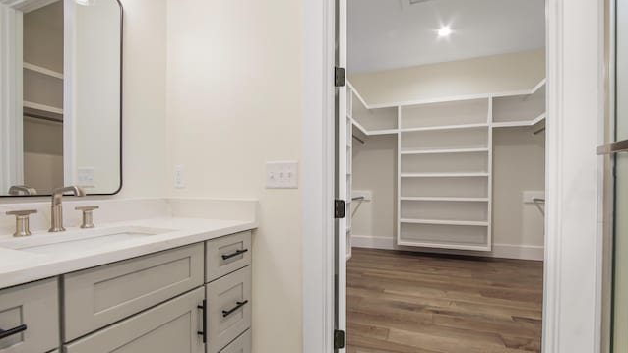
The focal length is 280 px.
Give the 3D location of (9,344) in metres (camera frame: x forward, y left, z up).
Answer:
(0.58, 0.63, -0.35)

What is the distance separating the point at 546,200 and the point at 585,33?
2.03 feet

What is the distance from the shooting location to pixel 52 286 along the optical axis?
26.0 inches

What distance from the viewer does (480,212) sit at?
11.8 ft

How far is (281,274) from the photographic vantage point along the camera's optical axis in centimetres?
138

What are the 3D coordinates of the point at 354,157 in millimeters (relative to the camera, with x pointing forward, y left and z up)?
(4347, -629, 287)

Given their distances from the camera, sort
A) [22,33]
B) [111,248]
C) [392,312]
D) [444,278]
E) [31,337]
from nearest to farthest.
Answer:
[31,337] < [111,248] < [22,33] < [392,312] < [444,278]

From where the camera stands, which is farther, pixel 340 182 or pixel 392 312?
pixel 392 312

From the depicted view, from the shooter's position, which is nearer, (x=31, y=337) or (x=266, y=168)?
(x=31, y=337)

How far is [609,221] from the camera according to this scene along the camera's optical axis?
97 centimetres

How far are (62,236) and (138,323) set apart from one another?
550 mm

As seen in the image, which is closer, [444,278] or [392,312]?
[392,312]

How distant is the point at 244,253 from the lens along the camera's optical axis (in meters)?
1.36

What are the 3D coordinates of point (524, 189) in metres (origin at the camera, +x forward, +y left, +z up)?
(3.53, -2.63, -0.16)

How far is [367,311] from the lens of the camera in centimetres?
218

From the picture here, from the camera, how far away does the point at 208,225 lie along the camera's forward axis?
1.28 m

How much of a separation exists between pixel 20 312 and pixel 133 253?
25cm

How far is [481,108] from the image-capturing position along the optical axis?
12.0ft

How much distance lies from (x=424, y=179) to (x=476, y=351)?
8.11 ft

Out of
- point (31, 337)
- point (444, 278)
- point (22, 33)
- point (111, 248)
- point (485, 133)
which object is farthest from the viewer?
point (485, 133)

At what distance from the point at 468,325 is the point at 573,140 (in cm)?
149

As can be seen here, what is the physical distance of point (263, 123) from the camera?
143 cm

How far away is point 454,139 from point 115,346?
396 cm
